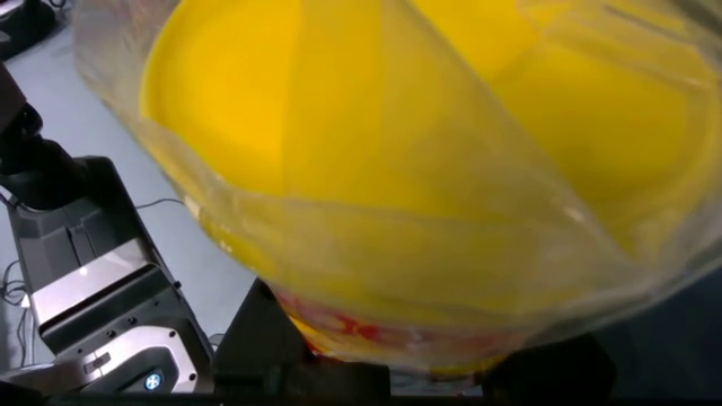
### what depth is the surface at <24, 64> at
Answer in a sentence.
Seen from the camera, the surface at <24, 64> lies at a depth of 7.5 feet.

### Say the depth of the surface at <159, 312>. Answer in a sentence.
Relative to the camera, the surface at <159, 312> sits at a depth of 1.6 feet.

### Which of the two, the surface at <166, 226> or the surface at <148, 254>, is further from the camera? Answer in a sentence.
Between the surface at <166, 226> and the surface at <148, 254>, the one lying at greater depth is the surface at <166, 226>.

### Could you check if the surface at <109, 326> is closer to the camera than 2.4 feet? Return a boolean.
True

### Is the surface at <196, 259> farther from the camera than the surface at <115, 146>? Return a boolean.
False

